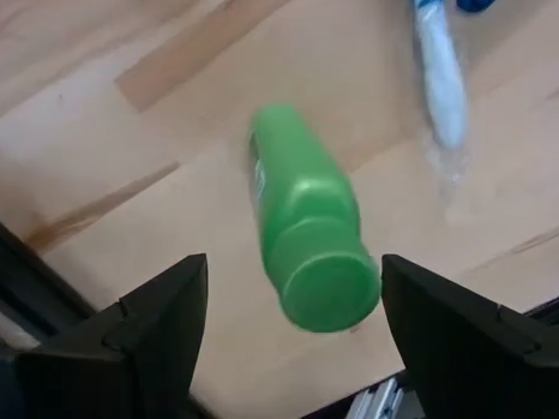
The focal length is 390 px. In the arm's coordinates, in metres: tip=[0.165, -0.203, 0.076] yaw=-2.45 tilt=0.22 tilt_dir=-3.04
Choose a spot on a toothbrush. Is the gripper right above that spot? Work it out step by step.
Toothbrush: pixel (444, 84)
Spot straight below the gripper: (292, 274)
Error right in the picture ≈ 0.079 m
Error up in the picture ≈ 0.039 m
Picture right, in the arm's axes = (cos(yaw), sin(yaw)) = (cos(-2.45), sin(-2.45)) = (-0.770, -0.638)
Picture up, in the arm's axes = (-sin(yaw), cos(yaw)) = (0.638, -0.770)
Move = error right · picture right + error up · picture up = 0.079 · (-0.770, -0.638) + 0.039 · (0.638, -0.770) = (-0.036, -0.080) m
Goal = tip + move = (0.165, -0.203) + (-0.036, -0.080) = (0.129, -0.283) m
Length of the move = √((-0.036)² + (-0.080)²) = 0.088 m
Lined up (within 0.02 m)? 0.088 ≥ 0.02, so no
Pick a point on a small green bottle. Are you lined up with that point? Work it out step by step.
Small green bottle: pixel (322, 270)
Spot straight below the gripper: (292, 274)
Error right in the picture ≈ 0.000 m
Error up in the picture ≈ 0.018 m
Picture right, in the arm's axes = (cos(yaw), sin(yaw)) = (cos(-2.45), sin(-2.45)) = (-0.770, -0.638)
Picture up, in the arm's axes = (-sin(yaw), cos(yaw)) = (0.638, -0.770)
Move = error right · picture right + error up · picture up = 0.000 · (-0.770, -0.638) + 0.018 · (0.638, -0.770) = (0.011, -0.014) m
Goal = tip + move = (0.165, -0.203) + (0.011, -0.014) = (0.176, -0.217) m
Length of the move = √(0.011² + (-0.014)²) = 0.018 m
Lined up (within 0.02 m)? 0.018 < 0.02, so yes
